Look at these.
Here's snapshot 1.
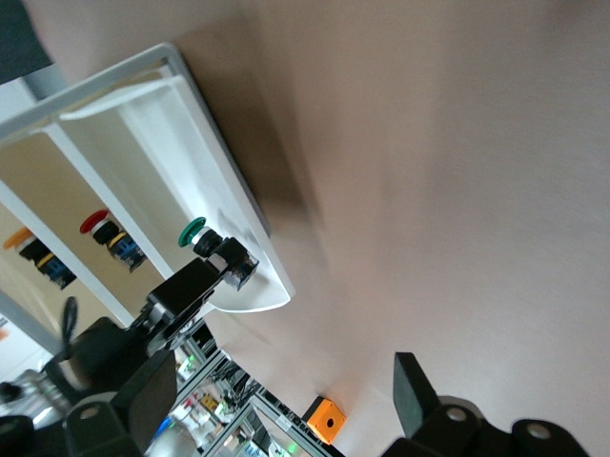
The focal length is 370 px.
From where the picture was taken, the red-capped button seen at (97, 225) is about 428 millimeters away.
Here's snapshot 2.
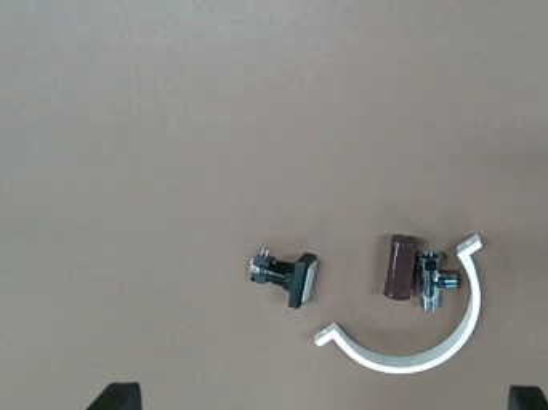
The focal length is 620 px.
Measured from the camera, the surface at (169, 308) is 683 millimeters away.
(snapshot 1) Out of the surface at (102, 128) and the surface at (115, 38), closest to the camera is the surface at (102, 128).
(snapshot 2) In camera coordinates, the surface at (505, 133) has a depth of 581 millimeters.
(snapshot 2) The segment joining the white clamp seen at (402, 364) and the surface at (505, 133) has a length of 261 millimeters.
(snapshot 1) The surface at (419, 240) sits 352 millimeters from the camera.
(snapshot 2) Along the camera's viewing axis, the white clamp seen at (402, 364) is 642 millimeters out.
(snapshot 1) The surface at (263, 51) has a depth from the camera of 329 millimeters.
